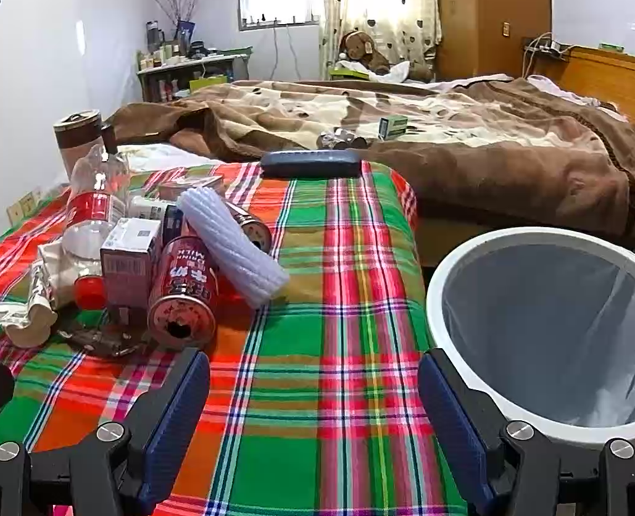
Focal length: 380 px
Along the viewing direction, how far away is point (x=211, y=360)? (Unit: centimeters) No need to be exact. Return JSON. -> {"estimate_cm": 24}
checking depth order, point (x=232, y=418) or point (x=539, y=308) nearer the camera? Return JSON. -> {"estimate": "point (x=232, y=418)"}
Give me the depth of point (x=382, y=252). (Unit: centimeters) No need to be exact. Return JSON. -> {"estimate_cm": 35}
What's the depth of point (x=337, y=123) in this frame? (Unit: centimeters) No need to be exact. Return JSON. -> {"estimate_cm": 114}
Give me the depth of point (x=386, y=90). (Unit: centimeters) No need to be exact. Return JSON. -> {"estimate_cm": 176}
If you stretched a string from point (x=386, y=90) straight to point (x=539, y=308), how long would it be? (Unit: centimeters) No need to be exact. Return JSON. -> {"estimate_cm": 168}
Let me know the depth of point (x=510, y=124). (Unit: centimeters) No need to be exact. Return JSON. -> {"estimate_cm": 116}
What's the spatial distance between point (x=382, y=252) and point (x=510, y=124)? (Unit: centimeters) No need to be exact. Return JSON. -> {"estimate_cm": 112}
